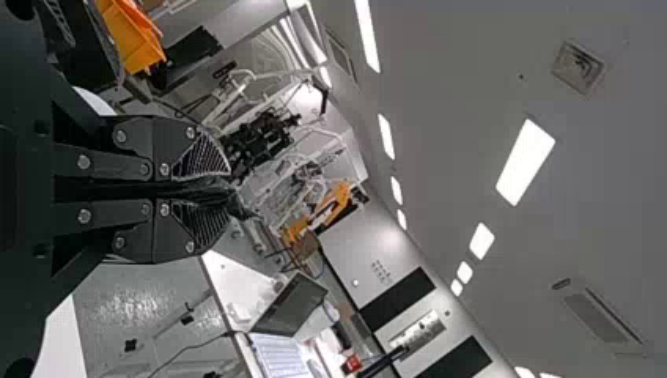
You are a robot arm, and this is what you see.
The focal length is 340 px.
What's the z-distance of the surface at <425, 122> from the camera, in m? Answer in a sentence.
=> The camera is separated from the surface at <425, 122> by 4.27 m.
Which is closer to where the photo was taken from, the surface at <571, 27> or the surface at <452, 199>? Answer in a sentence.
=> In this photo, of the surface at <571, 27> and the surface at <452, 199>, the one closer to the camera is the surface at <571, 27>.
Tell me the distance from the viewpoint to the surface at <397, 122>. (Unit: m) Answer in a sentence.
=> Judging by eye, the surface at <397, 122> is 5.17 m from the camera.
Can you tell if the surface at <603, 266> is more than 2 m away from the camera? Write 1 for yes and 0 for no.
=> 1
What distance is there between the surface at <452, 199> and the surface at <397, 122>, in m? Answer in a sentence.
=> The surface at <452, 199> and the surface at <397, 122> are 1.41 m apart.
